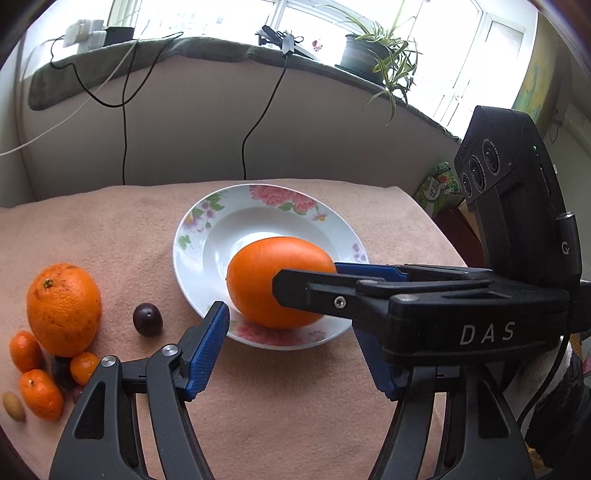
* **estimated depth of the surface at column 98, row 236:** 17.3 centimeters
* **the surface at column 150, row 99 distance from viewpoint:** 25.7 centimeters
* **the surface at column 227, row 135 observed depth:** 37.1 centimeters
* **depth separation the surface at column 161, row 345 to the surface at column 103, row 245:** 3.1 centimeters
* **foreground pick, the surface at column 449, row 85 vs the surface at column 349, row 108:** the surface at column 349, row 108
